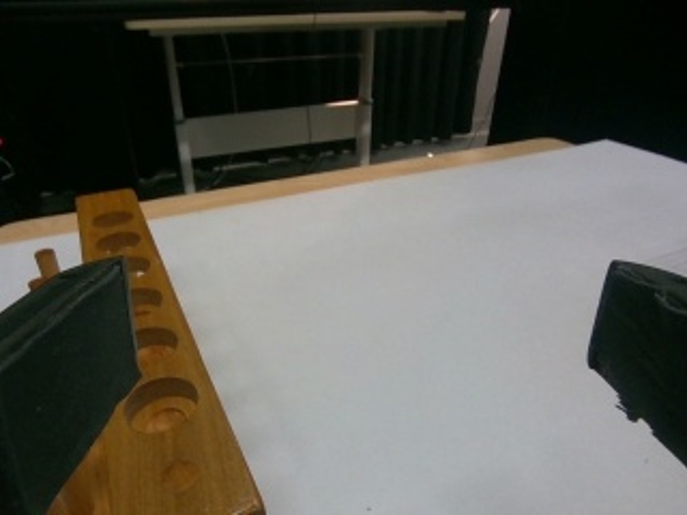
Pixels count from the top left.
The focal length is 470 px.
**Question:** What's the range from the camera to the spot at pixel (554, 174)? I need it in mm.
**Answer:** 576mm.

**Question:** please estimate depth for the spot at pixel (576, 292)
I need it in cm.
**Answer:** 35.6cm.

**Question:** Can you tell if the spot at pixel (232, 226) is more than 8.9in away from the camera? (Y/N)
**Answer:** Y.

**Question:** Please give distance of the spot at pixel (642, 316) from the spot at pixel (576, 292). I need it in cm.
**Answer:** 30.6cm.

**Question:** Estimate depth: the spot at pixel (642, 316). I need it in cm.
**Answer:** 7.7cm.

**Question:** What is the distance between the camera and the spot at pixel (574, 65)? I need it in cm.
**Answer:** 140.1cm.

